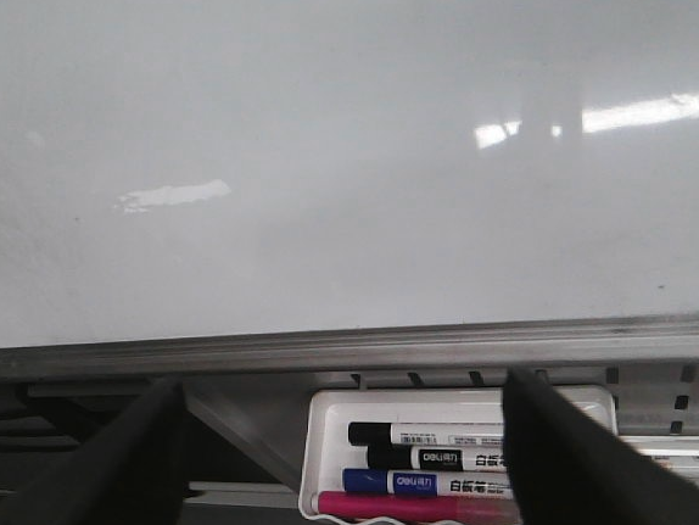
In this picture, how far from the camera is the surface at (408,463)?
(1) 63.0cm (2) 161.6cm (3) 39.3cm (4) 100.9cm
3
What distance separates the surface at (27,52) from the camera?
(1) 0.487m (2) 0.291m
2
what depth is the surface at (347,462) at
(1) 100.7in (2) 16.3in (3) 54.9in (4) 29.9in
2
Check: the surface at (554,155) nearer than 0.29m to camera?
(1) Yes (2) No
1
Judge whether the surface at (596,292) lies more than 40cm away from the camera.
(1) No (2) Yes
1
